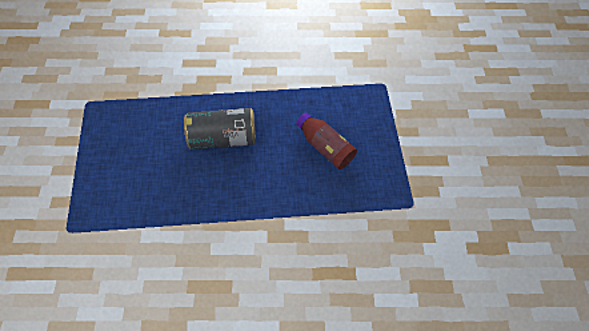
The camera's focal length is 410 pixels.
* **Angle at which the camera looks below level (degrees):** 60
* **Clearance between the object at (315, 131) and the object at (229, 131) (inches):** 3.0
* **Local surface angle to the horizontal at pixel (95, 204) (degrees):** 0
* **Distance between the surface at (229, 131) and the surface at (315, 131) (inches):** 5.9
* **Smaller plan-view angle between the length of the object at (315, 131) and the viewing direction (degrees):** 46
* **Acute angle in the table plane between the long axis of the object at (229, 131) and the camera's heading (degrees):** 81
